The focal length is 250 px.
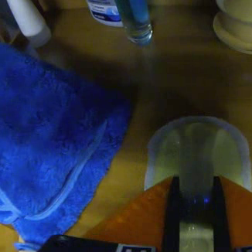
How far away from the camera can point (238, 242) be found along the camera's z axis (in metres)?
0.072

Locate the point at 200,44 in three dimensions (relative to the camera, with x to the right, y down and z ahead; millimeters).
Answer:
(84, -107, 267)

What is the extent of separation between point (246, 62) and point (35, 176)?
0.789ft

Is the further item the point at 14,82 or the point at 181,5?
the point at 181,5

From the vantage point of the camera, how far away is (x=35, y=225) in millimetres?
191

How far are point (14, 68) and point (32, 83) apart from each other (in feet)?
0.098

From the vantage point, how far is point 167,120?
23.7cm

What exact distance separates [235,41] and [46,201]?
0.826 feet

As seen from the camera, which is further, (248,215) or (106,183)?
(106,183)

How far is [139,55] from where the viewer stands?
0.281 metres

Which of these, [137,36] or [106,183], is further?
[137,36]

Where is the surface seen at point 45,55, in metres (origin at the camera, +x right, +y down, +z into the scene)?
(-0.115, -0.102, 0.324)

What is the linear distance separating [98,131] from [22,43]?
236 mm

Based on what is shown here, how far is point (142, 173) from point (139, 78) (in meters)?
0.115

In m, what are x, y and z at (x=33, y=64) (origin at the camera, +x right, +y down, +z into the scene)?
(-0.092, -0.061, 0.226)

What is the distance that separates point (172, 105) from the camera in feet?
0.794

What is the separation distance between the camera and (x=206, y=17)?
0.283 m

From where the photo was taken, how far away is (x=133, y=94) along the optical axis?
0.852 ft

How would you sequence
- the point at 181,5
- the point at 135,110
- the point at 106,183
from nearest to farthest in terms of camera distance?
1. the point at 106,183
2. the point at 135,110
3. the point at 181,5

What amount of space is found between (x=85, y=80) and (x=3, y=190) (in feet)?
0.423

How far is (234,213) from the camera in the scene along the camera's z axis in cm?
9.3

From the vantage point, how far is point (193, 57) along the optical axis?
0.261 metres

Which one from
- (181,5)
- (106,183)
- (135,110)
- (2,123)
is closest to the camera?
(2,123)
